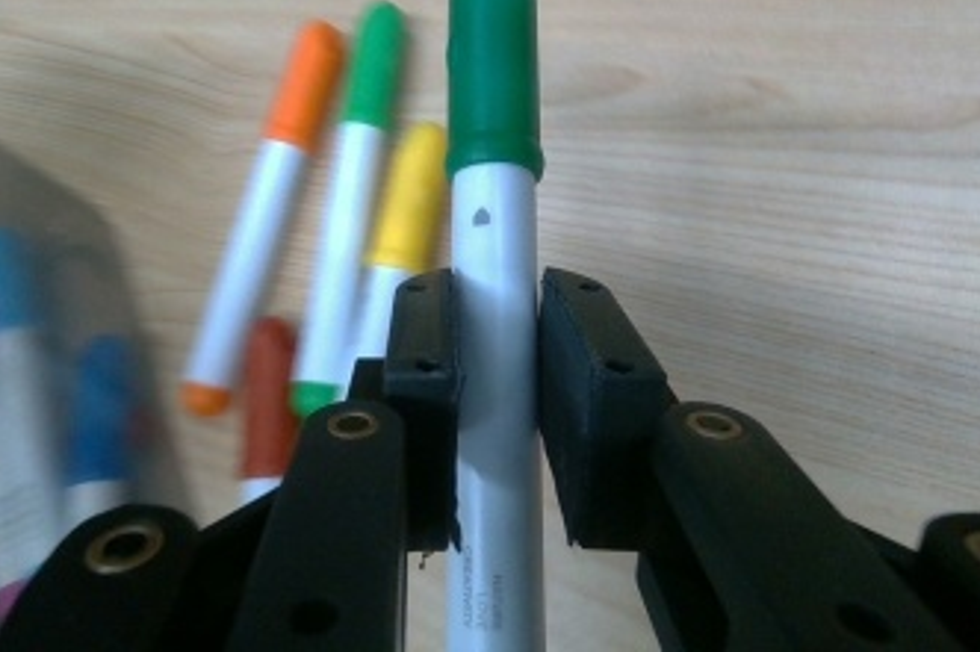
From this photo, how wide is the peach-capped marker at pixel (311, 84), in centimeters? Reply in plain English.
About 1.5 cm across.
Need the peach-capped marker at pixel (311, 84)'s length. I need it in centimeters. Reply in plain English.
13.4 cm.
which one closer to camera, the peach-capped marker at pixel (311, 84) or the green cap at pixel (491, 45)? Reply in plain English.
I'd say the green cap.
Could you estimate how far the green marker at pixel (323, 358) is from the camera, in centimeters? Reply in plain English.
Approximately 18.2 cm.
